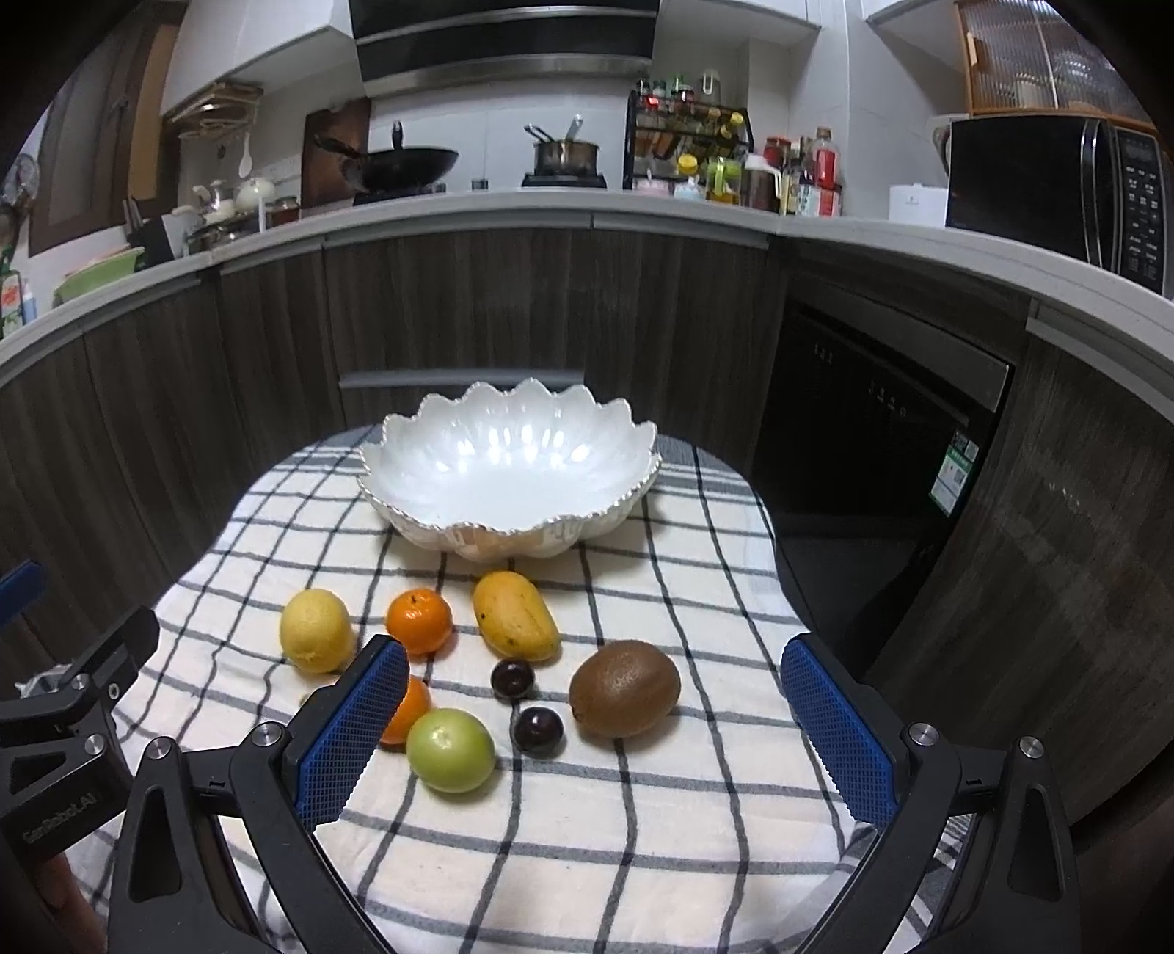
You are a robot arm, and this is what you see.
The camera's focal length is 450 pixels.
Operator: Is the x-value of the mango larger than that of the lemon in the image?
Robot: Yes.
Operator: To drag the lemon away from the mango, should I pull it rightward in the picture?
Robot: No.
Operator: Assuming the green apple and the mango were identical in real size, which would cover fewer pixels, the green apple or the mango?
Robot: The mango.
Operator: If the two objects were actually the same size, which would look bigger in the image, the green apple or the mango?
Robot: The green apple.
